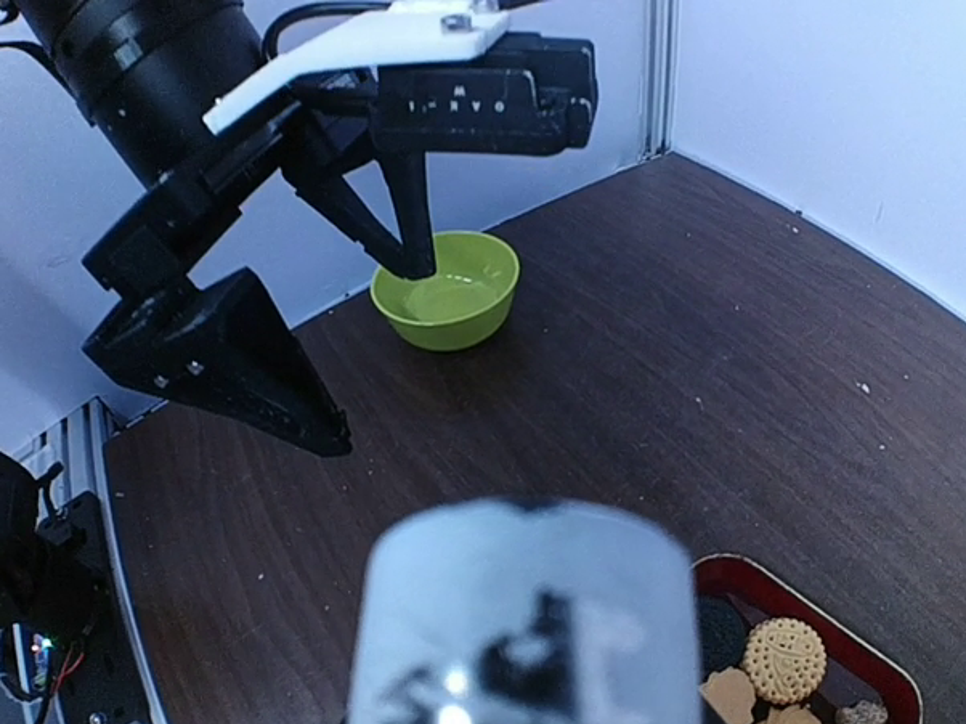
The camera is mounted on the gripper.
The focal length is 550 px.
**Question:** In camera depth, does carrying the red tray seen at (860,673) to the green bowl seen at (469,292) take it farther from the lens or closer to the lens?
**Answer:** farther

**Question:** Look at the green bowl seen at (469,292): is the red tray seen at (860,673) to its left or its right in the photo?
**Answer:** right

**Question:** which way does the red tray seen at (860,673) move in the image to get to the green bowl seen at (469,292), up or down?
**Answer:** up

